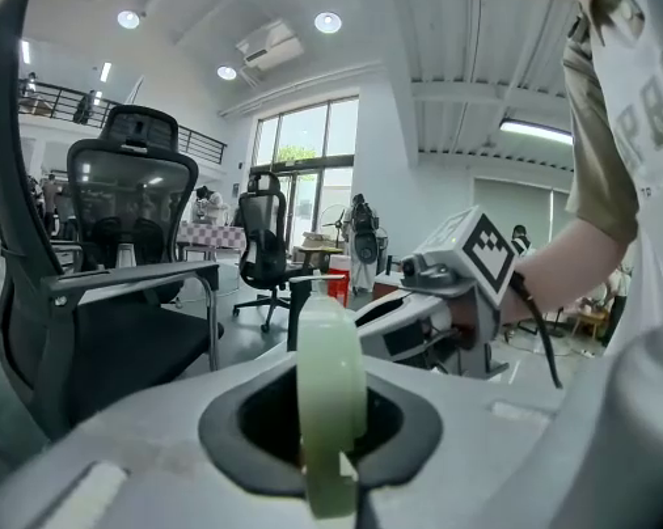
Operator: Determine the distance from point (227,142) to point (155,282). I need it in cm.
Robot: It comes to 703.1 cm.
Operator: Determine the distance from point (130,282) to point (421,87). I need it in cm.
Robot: It comes to 264.0 cm.
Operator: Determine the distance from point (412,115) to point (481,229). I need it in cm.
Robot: It comes to 260.1 cm.
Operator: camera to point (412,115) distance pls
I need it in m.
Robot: Somewhere near 1.914 m.
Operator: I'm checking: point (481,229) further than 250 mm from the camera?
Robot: No.
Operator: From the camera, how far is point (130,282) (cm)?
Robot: 18.0 cm.
